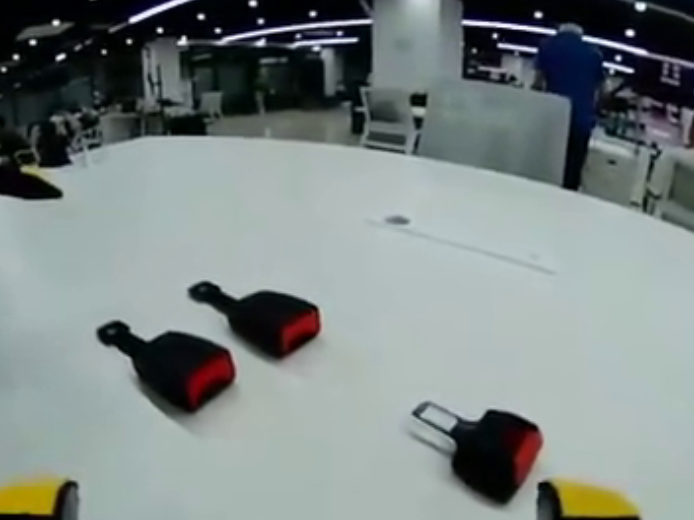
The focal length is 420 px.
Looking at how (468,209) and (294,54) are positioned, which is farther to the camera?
(294,54)

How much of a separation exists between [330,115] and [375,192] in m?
5.63

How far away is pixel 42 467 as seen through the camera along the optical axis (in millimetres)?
189

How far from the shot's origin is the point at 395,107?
3142 millimetres

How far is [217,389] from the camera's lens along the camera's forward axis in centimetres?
27.3

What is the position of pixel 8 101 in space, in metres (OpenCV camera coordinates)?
(-5.140, -2.734, 4.609)

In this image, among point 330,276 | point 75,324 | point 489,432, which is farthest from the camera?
point 330,276

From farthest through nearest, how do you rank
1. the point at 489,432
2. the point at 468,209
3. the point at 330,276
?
1. the point at 468,209
2. the point at 330,276
3. the point at 489,432

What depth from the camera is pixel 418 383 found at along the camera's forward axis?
30.3cm

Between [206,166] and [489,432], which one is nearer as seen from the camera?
[489,432]

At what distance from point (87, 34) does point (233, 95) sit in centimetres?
273.2

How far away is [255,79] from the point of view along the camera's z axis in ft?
20.50

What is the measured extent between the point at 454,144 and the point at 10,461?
1.27m

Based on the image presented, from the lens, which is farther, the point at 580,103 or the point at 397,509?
the point at 580,103

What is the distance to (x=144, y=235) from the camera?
56.0 cm

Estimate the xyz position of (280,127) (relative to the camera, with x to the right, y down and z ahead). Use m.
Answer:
(-0.894, -1.914, 5.693)

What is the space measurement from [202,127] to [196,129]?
0.11 m

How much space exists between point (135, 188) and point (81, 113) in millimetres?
5771

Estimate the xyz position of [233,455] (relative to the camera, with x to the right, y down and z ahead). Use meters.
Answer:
(-0.067, 0.120, 0.227)

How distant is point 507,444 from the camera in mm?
210

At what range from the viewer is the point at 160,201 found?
717 millimetres

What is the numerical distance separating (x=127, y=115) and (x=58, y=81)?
145.0 cm

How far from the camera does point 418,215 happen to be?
674 mm
